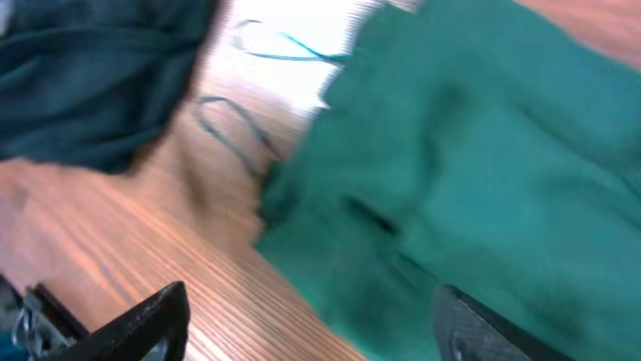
[request] Determine the left-right offset of the dark garment at column 98, row 54 from the fingertips.
[reply] 191 mm to the left.
[request] Should the TCP slide left or right to align with the green cloth at column 457, row 182?
[reply] Right.
[request] Forward gap along the gripper's axis between gripper tips and the green cloth at column 457, row 182?
[reply] ~103 mm.
